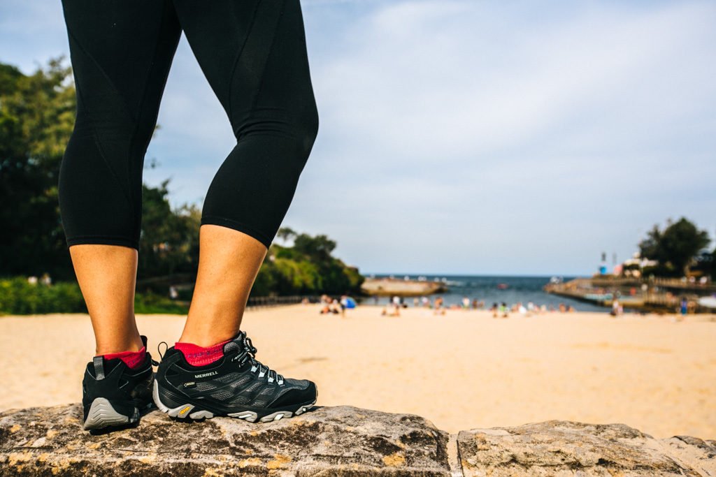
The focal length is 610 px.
**Question:** How far does the rubber outsole tread near x=208, y=414 sit from the black hiking shoe near x=230, y=387? Give it in centimeters.
**Answer:** 5.9 centimetres

**Question:** The black hiking shoe near x=230, y=387 — depth? Give it in centimeters.
**Answer:** 100.8 centimetres

**Question:** For this image, determine the depth of the rubber outsole tread near x=208, y=414. Give it in centimeters.
**Answer:** 101.1 centimetres

**Question:** Please estimate how far the red sock near x=201, y=353 lies from the surface at x=133, y=36. Give it in centimeters.
**Answer:** 53.2 centimetres

**Question:** From the camera, how far is the red sock near x=201, y=353? Give it in centimeters.
**Answer:** 99.5 centimetres

**Question:** Tell me the distance from the camera to the surface at x=133, y=36. Give it in centimeters.
**Answer:** 100.0 centimetres

**Question:** Depth reading at the surface at x=75, y=147? Give it in centimeters.
**Answer:** 101.9 centimetres

**Question:** What's the camera depth reading for the surface at x=220, y=268? Give it in centimeters.
**Answer:** 94.1 centimetres

